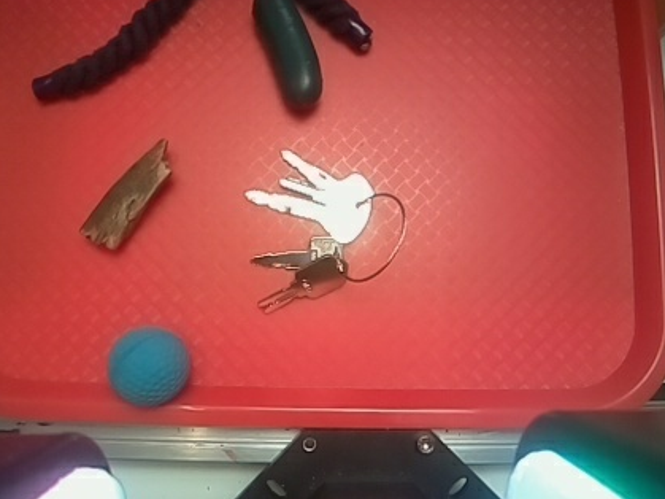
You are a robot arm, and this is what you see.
Report the depth value at the tray at (534, 72). -> roughly 31.4 cm
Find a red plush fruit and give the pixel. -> I don't see any red plush fruit in this image.
distance camera the spot at (172, 53) -> roughly 30.4 cm
Give a pixel on the pickle, and its distance along the optical axis in centimetres. -> (286, 45), 29.0 cm
Where along the depth axis is the spot at (521, 21), counting from the camera? -> roughly 31.8 cm
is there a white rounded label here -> no
